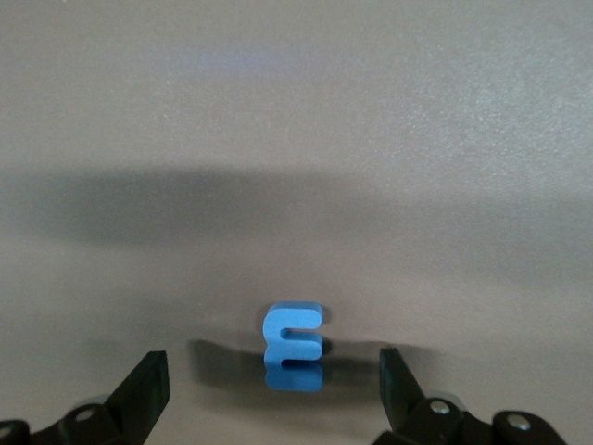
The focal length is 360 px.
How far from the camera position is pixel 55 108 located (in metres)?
0.151

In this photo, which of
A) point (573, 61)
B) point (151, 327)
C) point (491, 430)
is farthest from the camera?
point (151, 327)

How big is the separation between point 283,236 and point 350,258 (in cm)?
2.9

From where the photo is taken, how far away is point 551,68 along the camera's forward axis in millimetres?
125

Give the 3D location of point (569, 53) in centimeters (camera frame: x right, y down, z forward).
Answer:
(9.4, -5.9, 12.3)

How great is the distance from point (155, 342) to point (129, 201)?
0.214ft

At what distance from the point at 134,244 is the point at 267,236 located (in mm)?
60

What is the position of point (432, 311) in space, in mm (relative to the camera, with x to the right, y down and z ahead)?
(54, 35, 144)

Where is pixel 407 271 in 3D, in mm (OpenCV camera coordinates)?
(43, 19, 143)

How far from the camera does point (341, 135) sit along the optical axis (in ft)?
0.452

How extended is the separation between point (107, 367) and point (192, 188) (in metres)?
0.097

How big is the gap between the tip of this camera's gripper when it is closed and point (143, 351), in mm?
61

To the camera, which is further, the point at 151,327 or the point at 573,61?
the point at 151,327

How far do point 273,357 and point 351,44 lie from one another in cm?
12.6

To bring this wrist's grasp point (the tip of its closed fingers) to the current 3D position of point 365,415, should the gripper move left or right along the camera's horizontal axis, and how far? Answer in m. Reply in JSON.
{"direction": "right", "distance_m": 0.040}

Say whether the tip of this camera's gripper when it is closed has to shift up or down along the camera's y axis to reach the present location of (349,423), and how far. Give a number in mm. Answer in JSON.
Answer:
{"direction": "down", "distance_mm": 28}

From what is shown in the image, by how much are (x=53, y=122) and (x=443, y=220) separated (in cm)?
16.7

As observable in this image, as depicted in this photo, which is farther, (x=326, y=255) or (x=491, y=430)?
(x=326, y=255)

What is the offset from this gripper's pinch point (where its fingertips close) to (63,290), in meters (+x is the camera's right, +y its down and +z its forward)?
(-0.099, -0.029, 0.001)

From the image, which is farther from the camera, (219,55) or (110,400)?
(219,55)

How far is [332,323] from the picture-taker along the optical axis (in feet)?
0.495

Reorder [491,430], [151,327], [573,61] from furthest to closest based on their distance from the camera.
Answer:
[151,327] → [573,61] → [491,430]

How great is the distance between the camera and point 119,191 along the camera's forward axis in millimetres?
153

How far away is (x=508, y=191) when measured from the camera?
0.133m

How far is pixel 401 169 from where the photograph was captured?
0.449ft

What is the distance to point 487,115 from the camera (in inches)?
5.12

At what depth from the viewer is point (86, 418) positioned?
0.101 m
